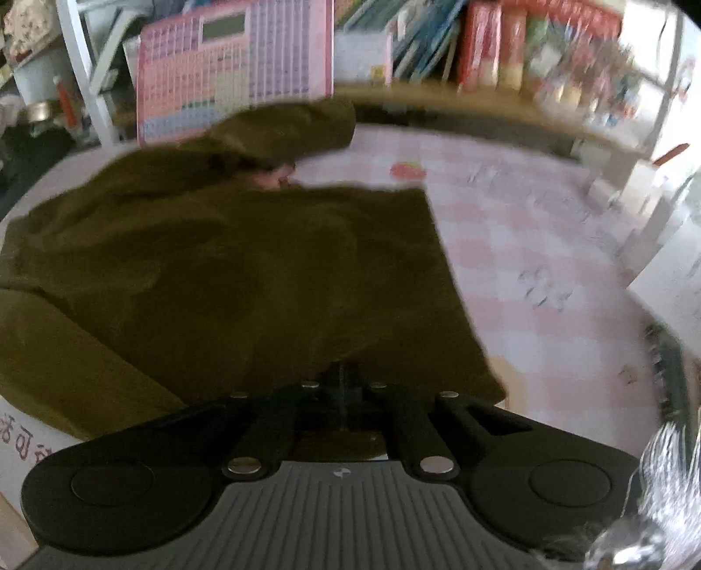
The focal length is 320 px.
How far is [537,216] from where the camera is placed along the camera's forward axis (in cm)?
26.0

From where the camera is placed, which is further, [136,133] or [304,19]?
[136,133]

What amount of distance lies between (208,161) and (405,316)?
0.24 meters

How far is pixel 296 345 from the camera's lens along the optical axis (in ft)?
0.56

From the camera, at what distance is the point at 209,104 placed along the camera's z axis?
0.38m

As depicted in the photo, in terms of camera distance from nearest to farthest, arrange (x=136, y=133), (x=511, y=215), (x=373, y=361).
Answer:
1. (x=373, y=361)
2. (x=511, y=215)
3. (x=136, y=133)

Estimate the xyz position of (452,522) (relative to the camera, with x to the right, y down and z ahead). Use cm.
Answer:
(1.8, 3.6, 4.0)

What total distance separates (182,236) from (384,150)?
0.757ft

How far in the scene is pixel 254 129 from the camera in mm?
300

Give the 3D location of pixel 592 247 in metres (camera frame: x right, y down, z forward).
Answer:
(0.234, -0.042, 0.234)

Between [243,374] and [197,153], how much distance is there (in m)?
0.23

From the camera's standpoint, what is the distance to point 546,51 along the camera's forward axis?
0.27 meters

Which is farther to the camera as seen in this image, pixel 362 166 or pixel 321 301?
pixel 362 166

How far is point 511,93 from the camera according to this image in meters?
0.38

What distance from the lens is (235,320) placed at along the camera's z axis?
181 millimetres

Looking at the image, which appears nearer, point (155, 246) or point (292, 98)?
point (155, 246)

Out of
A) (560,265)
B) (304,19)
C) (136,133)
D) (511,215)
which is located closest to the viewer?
(560,265)

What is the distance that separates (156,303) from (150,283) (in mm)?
32

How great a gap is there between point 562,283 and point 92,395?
31.7cm

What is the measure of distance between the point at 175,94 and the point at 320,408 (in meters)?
0.49

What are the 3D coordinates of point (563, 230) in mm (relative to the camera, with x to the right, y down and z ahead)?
(207, -57, 248)

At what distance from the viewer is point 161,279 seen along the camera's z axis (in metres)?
0.21

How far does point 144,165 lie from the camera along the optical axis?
267 mm
